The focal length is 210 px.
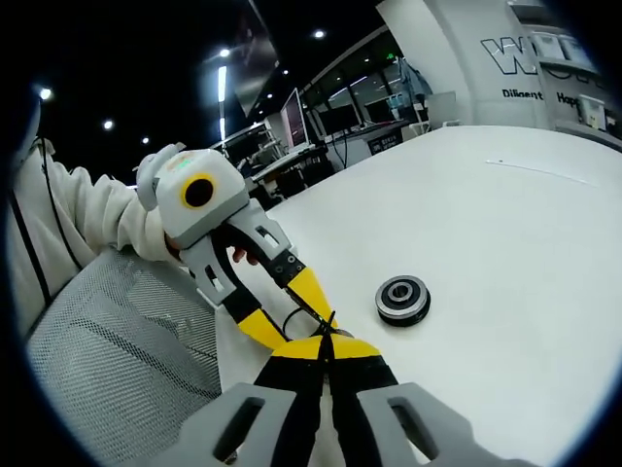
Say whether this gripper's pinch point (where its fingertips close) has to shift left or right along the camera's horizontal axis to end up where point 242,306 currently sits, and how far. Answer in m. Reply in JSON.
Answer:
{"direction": "left", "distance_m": 0.057}

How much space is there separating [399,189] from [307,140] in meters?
0.49

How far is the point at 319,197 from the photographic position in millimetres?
509

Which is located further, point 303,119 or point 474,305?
point 303,119

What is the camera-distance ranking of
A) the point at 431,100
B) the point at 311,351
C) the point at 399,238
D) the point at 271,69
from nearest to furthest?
the point at 311,351 → the point at 399,238 → the point at 271,69 → the point at 431,100

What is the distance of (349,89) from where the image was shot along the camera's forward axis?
362.7 cm

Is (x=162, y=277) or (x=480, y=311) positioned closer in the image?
(x=480, y=311)

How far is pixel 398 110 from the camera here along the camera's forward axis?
2247mm

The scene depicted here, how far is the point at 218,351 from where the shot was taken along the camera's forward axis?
0.625 ft

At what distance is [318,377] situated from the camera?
67mm

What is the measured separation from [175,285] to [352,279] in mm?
271

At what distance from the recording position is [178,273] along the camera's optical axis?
0.29m

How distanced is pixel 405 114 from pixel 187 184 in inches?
114.08

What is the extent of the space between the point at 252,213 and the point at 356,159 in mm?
2359

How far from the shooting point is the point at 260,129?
4768 mm

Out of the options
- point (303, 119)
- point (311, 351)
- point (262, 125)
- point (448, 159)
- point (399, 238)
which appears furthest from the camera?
point (262, 125)

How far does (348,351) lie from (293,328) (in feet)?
0.38

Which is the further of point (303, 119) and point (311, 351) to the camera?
point (303, 119)

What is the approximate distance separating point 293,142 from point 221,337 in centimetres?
89.4

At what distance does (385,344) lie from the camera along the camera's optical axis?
13.4 cm

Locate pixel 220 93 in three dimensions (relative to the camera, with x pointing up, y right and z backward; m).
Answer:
(2.803, -1.903, -2.898)

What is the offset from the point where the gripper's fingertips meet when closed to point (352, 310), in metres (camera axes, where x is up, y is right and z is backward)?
(-0.003, 0.026, -0.052)

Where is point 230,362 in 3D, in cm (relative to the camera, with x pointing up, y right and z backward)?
(-12.7, -9.1, -17.1)

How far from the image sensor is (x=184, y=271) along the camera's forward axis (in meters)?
0.30

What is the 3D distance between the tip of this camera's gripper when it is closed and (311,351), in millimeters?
43

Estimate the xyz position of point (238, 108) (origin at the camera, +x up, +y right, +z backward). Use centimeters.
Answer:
(321.6, -197.2, -404.4)

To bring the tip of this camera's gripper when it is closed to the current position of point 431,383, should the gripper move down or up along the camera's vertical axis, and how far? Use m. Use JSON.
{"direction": "down", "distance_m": 0.030}
